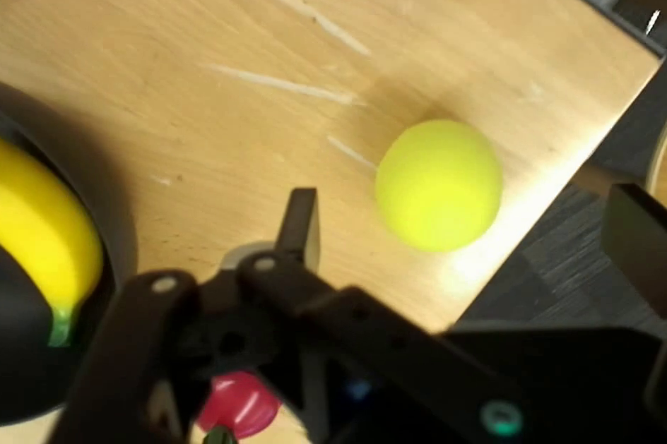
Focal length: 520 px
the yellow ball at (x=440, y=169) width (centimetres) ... 5.6
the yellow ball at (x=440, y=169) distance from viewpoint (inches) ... 8.6
